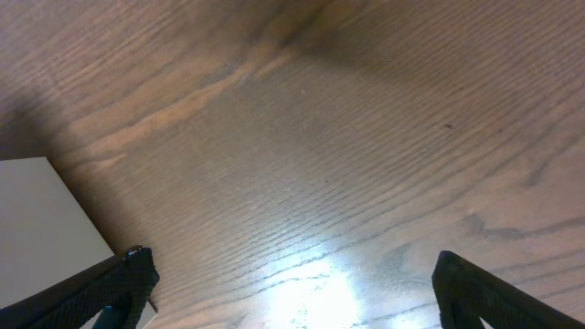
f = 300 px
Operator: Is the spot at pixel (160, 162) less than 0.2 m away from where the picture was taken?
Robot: No
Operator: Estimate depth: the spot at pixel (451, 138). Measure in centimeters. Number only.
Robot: 23.2
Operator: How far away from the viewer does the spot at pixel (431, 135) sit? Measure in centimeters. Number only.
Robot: 23.4
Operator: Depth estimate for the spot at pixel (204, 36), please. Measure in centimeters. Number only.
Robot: 25.0
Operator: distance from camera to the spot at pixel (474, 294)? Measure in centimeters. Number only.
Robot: 7.4
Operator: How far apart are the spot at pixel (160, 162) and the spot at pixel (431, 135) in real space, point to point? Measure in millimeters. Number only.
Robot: 232
